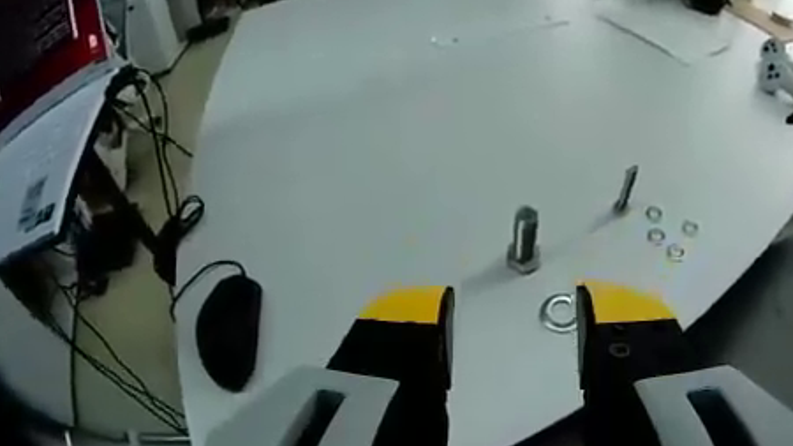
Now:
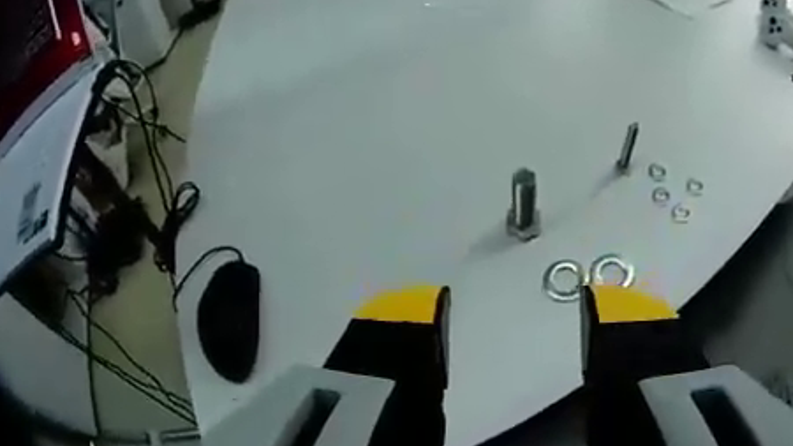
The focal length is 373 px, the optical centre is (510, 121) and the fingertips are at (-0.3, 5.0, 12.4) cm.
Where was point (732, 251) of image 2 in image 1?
[725, 288]
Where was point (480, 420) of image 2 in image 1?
[482, 439]
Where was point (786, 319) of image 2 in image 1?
[777, 352]
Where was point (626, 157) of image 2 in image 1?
[624, 198]
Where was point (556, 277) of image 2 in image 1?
[553, 309]
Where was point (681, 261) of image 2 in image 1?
[675, 297]
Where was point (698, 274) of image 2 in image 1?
[691, 309]
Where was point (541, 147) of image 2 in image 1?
[542, 183]
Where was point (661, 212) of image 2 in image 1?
[657, 251]
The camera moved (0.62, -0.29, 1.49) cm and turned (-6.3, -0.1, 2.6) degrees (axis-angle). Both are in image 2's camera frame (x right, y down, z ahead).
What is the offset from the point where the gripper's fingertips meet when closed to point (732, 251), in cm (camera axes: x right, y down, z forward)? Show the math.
Same point in image 1: (725, 288)
Lens distortion: too large to triangulate
Depth by eye ~ 28.2 cm
Right of the camera ~ 20.2 cm
Down from the camera ~ 11.8 cm
Offset = (right, down, depth) - fingertips = (20.2, 11.8, 28.2) - (-0.3, 5.0, 12.4) = (20.5, 6.8, 15.8) cm
Between the fingers? no
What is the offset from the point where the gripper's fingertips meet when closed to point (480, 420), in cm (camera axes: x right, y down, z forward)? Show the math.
Same point in image 1: (482, 439)
Lens distortion: too large to triangulate
Depth by eye ~ 19.5 cm
Right of the camera ~ -2.1 cm
Down from the camera ~ 20.5 cm
Offset = (right, down, depth) - fingertips = (-2.1, 20.5, 19.5) - (-0.3, 5.0, 12.4) = (-1.8, 15.5, 7.1) cm
Between the fingers? no
